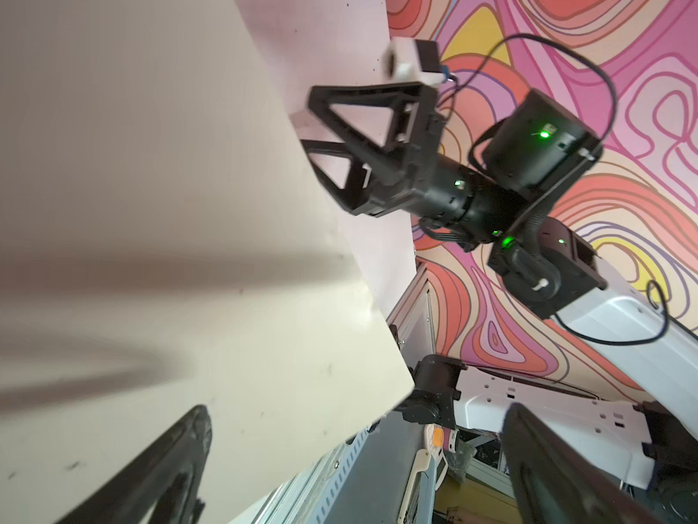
### What's the depth of the surface at [477, 200] in this frame? (in centimeters) Roughly is fine. Don't use digits.
Twenty-six centimetres.

### Between the surface at [660, 481] and the surface at [500, 17], which is at greater depth?
The surface at [500, 17].

### Which is the closer of the two, the surface at [640, 240] or the surface at [541, 326]?
The surface at [640, 240].

### What distance is there between the surface at [660, 481] and the surface at [489, 86]? (in centimeters) Roughly is fine. Don't use digits.
Fifty-three centimetres.

### What's the camera depth reading for the surface at [489, 86]? (in centimeters) Roughly is fine. Don't use digits.
Fifty centimetres.

